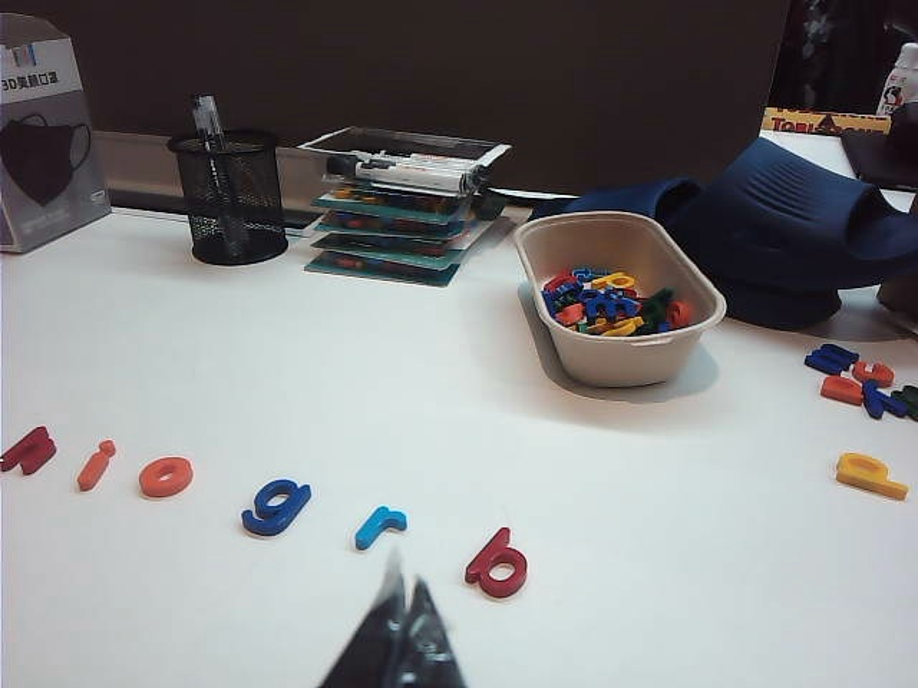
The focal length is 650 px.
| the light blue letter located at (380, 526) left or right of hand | left |
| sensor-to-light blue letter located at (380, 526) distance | 307 millimetres |
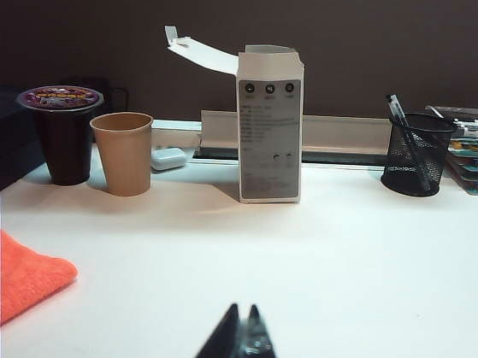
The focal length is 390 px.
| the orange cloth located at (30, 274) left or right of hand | left |
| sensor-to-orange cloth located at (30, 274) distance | 339 millimetres |
